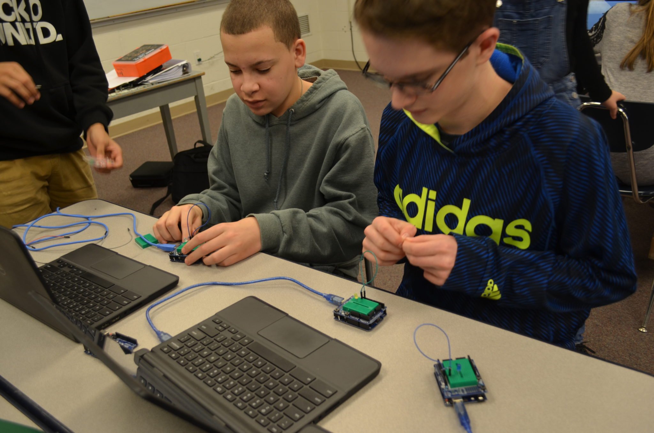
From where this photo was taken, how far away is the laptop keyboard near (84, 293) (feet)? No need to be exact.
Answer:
5
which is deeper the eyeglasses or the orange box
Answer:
orange box
